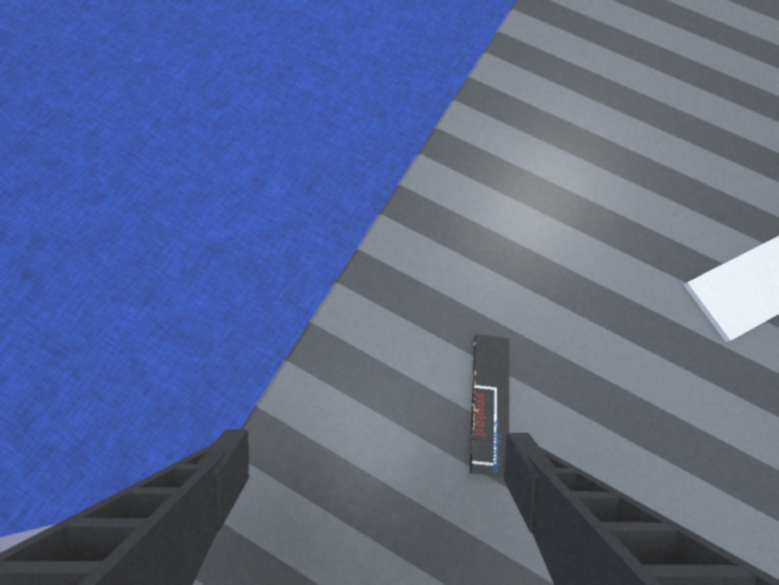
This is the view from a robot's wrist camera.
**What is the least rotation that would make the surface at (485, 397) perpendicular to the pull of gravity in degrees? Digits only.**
0

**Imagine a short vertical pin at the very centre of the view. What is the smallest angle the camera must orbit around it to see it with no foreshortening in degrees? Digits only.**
70

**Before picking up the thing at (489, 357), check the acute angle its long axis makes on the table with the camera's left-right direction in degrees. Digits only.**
84

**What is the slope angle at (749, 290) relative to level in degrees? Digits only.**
0

